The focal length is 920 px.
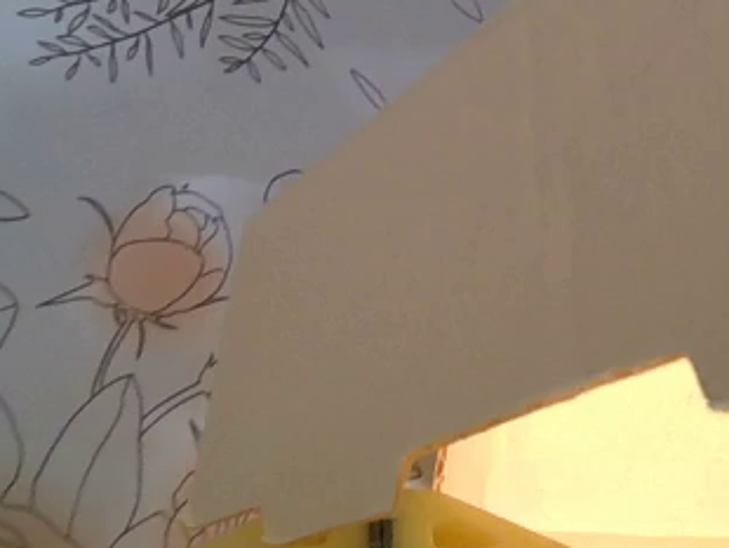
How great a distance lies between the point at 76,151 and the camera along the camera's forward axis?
11.8cm

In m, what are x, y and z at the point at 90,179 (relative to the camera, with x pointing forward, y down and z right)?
(0.118, -0.012, -0.036)

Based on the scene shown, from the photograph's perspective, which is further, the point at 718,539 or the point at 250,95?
the point at 718,539

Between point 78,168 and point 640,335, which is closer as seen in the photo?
point 640,335

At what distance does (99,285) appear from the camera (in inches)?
4.59

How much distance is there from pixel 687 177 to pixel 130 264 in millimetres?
81

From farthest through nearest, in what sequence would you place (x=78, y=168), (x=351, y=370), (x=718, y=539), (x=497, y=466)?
(x=718, y=539)
(x=497, y=466)
(x=78, y=168)
(x=351, y=370)

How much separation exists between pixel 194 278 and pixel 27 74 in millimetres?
34

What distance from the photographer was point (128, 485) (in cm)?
11.4

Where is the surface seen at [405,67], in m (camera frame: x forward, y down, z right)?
(0.152, -0.035, 0.007)

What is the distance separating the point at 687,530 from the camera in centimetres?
16.6

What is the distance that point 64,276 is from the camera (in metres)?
0.114

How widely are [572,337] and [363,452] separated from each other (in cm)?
2.4

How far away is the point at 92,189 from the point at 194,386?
2.9cm

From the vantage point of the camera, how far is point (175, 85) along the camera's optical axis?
0.418ft

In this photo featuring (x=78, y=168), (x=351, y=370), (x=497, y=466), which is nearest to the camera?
(x=351, y=370)

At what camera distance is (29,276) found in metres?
0.112

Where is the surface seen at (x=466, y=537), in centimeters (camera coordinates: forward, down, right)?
(8.2, 2.3, 0.9)

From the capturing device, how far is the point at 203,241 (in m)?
0.125

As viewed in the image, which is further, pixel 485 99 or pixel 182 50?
pixel 182 50

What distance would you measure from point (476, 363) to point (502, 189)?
0.044ft

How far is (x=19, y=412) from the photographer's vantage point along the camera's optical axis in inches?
4.27
